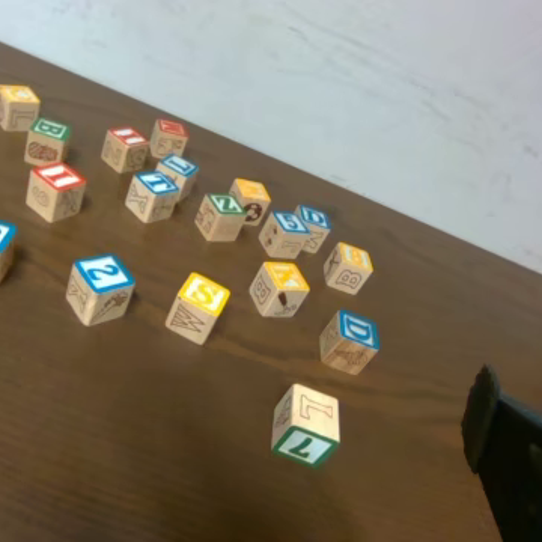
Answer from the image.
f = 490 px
Operator: 30 cm forward along the gripper axis — would that still leave it short of the yellow-faced cube at pixel x=202, y=295? Reply YES or NO.
Robot: NO
Operator: After a 7 cm push forward along its pointing axis, is the end effector still shy of the pale-sided cube at pixel x=306, y=434? Reply YES or NO.
Robot: YES
Operator: In which lateral direction, left or right, does the pale-sided cube at pixel x=306, y=434 sit relative to the gripper?
Robot: right
